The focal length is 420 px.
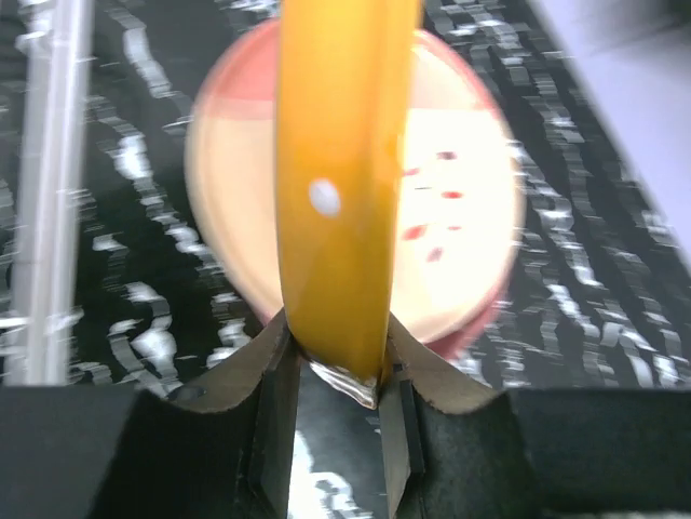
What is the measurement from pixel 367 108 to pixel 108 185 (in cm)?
22.3

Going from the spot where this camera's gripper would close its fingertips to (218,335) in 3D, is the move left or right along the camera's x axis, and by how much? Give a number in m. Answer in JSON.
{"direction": "left", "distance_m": 0.073}

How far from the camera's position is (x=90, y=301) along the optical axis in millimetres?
226

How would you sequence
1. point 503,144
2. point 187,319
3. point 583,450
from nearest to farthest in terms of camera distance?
point 583,450 < point 187,319 < point 503,144

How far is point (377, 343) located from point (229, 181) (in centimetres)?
15.5

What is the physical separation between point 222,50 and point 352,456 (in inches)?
10.86

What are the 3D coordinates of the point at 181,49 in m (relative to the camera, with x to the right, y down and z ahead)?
(-0.107, -0.139, 0.271)

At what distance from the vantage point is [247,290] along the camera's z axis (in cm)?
21.6

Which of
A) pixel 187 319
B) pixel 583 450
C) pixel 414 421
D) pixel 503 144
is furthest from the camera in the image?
pixel 503 144

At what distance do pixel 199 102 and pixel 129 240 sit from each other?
9.9 centimetres

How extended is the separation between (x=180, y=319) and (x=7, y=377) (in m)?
0.09

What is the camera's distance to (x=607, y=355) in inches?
13.27

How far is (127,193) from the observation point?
0.798 ft

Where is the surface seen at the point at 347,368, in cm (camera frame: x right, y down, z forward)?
(0.0, 2.7, 10.8)

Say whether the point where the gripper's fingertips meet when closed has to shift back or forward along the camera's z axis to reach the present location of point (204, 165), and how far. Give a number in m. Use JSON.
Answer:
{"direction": "forward", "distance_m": 0.072}

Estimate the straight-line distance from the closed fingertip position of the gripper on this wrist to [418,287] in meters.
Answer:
0.11

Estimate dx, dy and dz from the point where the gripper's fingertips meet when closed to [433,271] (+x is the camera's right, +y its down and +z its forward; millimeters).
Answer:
(54, -14, 107)

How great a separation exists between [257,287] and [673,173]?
392 mm

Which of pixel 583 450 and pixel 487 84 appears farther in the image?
pixel 487 84

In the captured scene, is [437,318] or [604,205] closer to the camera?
[437,318]

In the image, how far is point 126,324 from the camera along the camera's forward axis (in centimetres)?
23.0

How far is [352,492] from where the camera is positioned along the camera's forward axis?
9.89 inches

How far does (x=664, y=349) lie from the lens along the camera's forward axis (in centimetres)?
35.9

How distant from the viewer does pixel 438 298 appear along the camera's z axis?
0.25 meters

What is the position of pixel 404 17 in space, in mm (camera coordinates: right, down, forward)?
(9, -38, 65)

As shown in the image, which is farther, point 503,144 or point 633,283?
point 633,283

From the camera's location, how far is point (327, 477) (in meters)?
0.25
